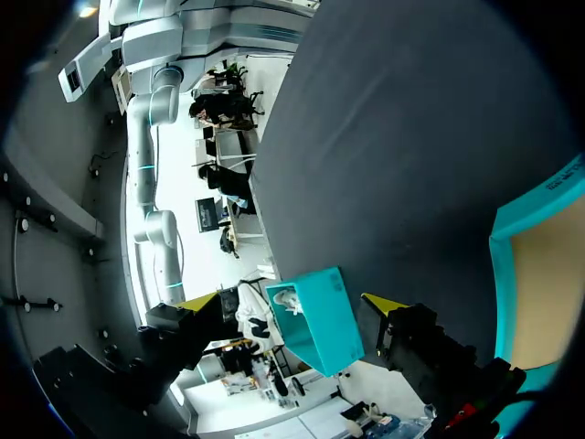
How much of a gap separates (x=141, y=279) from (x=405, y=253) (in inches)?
135.67

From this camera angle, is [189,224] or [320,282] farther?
[189,224]

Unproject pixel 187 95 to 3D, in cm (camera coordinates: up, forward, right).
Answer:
(354.9, 389.0, -283.5)

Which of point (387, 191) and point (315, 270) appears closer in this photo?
point (387, 191)

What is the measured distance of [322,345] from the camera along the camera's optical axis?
42.8 cm

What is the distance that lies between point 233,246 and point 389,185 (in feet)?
9.63

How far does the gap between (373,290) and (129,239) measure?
3360mm

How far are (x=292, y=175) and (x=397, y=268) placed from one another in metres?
0.47

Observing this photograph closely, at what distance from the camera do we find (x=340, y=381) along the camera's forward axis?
2.15 metres

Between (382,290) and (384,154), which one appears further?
(382,290)

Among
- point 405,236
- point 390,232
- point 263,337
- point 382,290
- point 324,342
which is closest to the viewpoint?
point 405,236

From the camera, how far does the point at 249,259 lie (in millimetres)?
3309

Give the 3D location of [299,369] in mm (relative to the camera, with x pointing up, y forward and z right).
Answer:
(-2680, 2821, 160)

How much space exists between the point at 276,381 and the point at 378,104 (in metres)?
2.96

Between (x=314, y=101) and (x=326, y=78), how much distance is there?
81 mm

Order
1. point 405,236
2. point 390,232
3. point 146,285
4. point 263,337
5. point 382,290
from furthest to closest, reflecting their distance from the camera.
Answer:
1. point 146,285
2. point 263,337
3. point 382,290
4. point 390,232
5. point 405,236

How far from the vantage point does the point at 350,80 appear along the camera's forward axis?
1.053ft

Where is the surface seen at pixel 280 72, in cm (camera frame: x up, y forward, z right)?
(208.3, 205.4, -14.4)

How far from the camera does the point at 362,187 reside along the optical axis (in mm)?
387

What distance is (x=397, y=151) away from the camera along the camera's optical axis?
0.936 ft

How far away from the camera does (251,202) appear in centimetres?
260.4

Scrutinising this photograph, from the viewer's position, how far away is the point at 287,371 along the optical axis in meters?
2.75

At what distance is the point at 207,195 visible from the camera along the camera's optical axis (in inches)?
133.09
